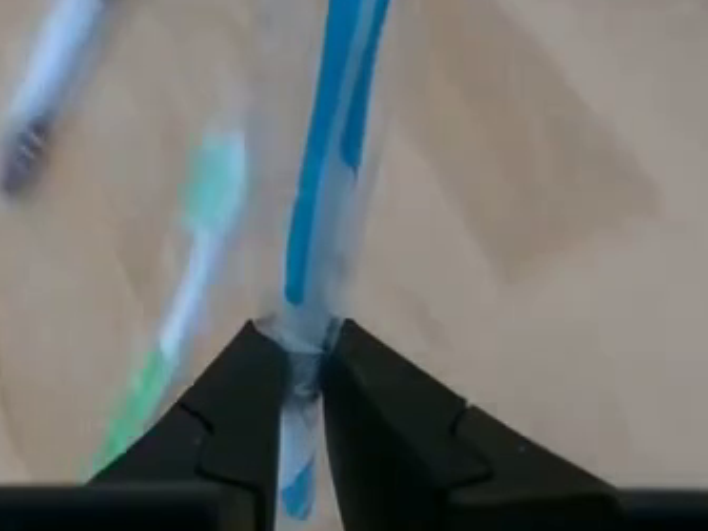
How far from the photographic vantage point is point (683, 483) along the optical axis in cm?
17.3

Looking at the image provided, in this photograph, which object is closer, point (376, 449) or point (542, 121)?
point (376, 449)

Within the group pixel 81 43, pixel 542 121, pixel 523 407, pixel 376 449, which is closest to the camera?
pixel 376 449

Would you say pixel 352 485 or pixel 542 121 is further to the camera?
pixel 542 121

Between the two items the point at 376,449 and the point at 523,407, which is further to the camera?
the point at 523,407

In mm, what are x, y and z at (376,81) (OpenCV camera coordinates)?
(6, -57, 211)

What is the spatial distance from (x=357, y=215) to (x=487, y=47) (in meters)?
0.066

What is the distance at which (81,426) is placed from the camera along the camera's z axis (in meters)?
0.184

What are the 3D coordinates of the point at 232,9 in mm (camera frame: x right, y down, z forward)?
(-41, -87, 223)

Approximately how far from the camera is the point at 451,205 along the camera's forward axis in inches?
7.77

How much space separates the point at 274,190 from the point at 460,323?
65 millimetres

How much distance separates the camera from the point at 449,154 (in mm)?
202

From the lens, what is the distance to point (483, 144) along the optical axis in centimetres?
20.2

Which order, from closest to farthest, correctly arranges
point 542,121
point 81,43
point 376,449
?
point 376,449
point 542,121
point 81,43

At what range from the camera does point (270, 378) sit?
82 mm

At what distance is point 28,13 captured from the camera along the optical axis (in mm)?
230

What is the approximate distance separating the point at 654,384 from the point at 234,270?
0.110 metres

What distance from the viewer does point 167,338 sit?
188 mm

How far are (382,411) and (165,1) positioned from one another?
198mm

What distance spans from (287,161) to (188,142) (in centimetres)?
3.3

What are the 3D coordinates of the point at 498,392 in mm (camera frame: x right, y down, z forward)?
(35, 32, 181)

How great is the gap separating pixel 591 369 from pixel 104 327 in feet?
0.429

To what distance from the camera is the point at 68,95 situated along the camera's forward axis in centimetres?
21.8
